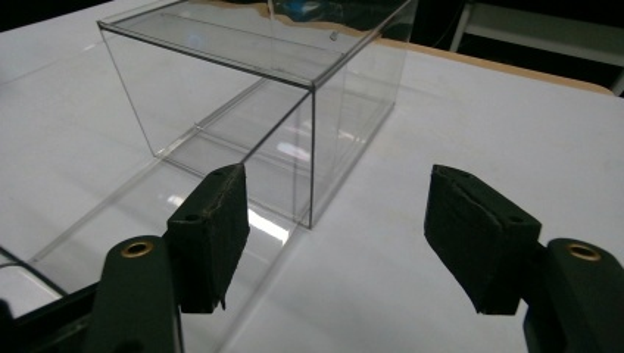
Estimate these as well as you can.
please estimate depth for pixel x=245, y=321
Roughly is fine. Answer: 18 cm.
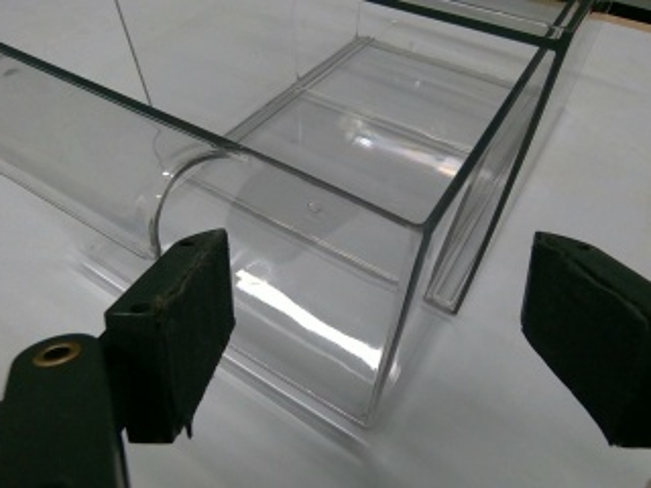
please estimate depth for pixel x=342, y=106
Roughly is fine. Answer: 27 cm.
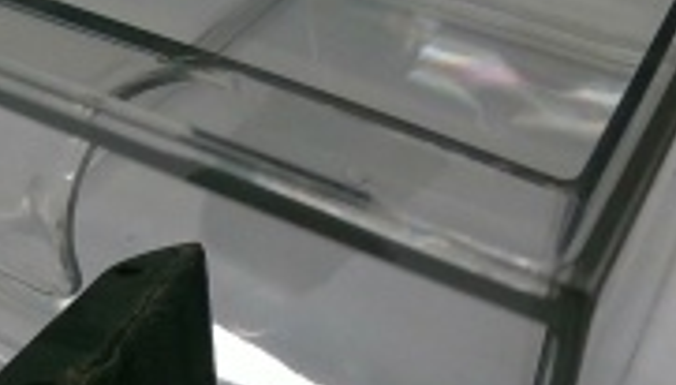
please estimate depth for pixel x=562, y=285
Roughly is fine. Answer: 5 cm.
